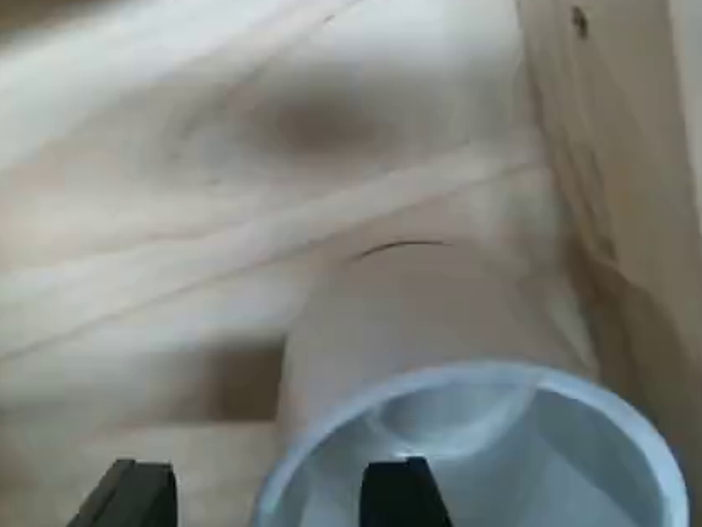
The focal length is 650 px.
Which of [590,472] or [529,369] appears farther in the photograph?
[590,472]

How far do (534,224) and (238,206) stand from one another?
0.092 m

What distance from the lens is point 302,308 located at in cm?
21.0

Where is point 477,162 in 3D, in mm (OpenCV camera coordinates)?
(38, -30, 199)

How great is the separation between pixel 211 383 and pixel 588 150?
140 mm

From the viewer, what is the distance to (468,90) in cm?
19.2

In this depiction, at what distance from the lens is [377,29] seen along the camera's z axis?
18.4 centimetres

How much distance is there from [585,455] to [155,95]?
0.154m

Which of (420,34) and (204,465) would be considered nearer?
(420,34)

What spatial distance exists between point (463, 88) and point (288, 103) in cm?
5.1

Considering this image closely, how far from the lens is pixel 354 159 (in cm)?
19.7

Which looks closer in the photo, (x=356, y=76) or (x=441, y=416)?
(x=356, y=76)

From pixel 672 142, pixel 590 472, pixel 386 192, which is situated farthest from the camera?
pixel 386 192

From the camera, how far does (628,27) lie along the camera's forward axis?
0.123 meters

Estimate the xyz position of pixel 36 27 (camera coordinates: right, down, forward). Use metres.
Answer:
(-0.089, -0.067, 0.179)

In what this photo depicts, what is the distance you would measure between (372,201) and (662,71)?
0.099 metres

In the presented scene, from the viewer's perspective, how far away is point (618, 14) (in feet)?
0.410

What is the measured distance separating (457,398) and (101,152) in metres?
0.135

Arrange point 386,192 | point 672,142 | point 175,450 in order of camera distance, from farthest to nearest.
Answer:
point 175,450, point 386,192, point 672,142

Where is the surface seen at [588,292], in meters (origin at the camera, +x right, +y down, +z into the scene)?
(0.075, 0.009, 0.210)

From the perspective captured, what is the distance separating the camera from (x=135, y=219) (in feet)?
0.658

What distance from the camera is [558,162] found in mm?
194

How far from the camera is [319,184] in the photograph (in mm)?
199
